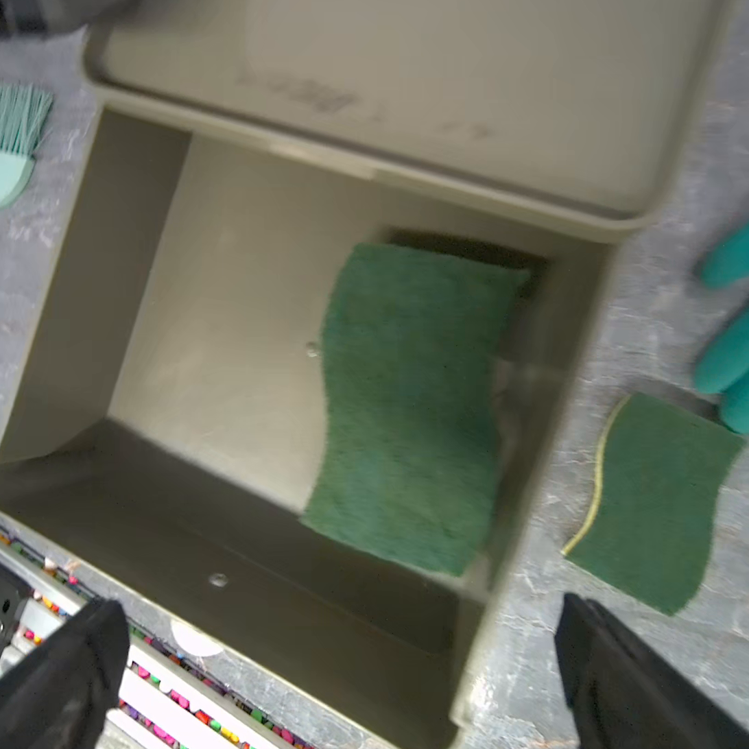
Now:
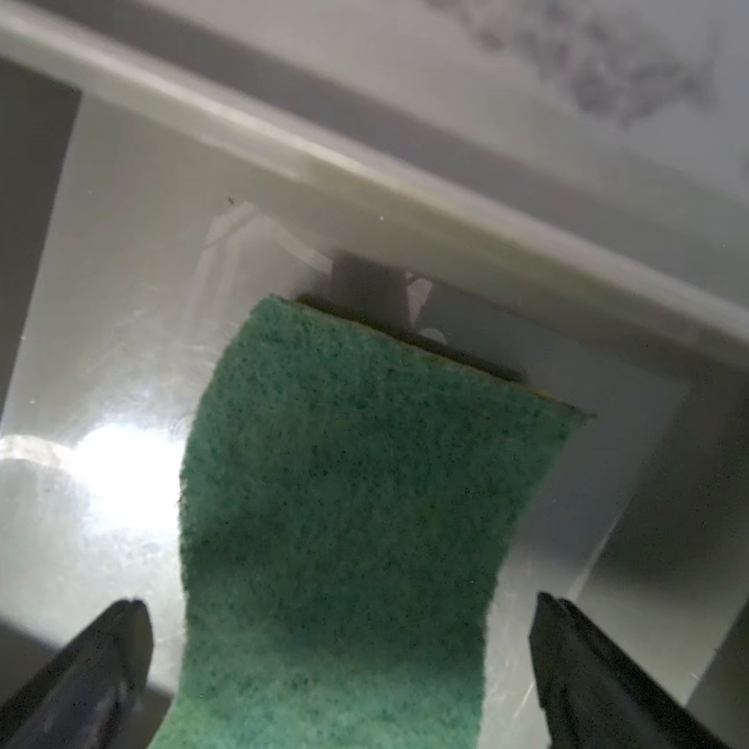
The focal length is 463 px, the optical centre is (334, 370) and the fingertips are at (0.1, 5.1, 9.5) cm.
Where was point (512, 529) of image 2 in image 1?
[490, 333]
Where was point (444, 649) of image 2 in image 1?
[466, 412]
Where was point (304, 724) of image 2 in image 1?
[392, 467]
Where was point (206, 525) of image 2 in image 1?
[333, 356]
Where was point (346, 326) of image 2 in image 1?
[396, 247]
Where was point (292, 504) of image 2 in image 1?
[374, 338]
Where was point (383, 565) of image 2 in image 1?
[425, 365]
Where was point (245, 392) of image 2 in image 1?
[350, 286]
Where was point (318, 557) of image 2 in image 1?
[390, 364]
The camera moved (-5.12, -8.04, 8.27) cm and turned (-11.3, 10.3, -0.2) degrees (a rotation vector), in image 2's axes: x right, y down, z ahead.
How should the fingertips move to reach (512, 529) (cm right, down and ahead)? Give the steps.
Match in image 1: (490, 333)
Lens distortion: small
Without the rotation = (490, 333) rotated by (11.3, -10.3, 0.2) degrees = (406, 242)
Disparity in y = 242 − 529 = -287 px
Pixels from centre = 242 − 370 = -128 px
Depth = (focal length × move down − pixels from centre × move ahead) / disparity = (463 × (-8.04) − (-128) × 8.27) / (-287) = (-3722.52 − (-1058.56)) / (-287) = -2663.96 / (-287) = 9.3 cm
Right of the camera ≈ 3.6 cm
Down from the camera ≈ 3.0 cm
From the fingertips = (right, down, depth) − fingertips = (3.6, 3.0, 9.3) − (0.1, 5.1, 9.5) = (3.5, -2.1, -0.2) cm
Would closing now pinch that exact spot? no
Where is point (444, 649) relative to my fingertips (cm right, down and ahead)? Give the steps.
Match in image 1: (466, 412)
Lens distortion: small
Without the rotation = (466, 412) rotated by (11.3, -10.3, 0.2) degrees = (379, 321)
Disparity in y = 321 − 649 = -328 px
Pixels from centre = 321 − 370 = -49 px
Depth = (focal length × move down − pixels from centre × move ahead) / disparity = (463 × (-8.04) − (-49) × 8.27) / (-328) = (-3722.52 − (-405.23)) / (-328) = -3317.29 / (-328) = 10.1 cm
Right of the camera ≈ 2.4 cm
Down from the camera ≈ 5.7 cm
From the fingertips = (right, down, depth) − fingertips = (2.4, 5.7, 10.1) − (0.1, 5.1, 9.5) = (2.3, 0.6, 0.6) cm
Would closing now pinch that exact spot? maybe
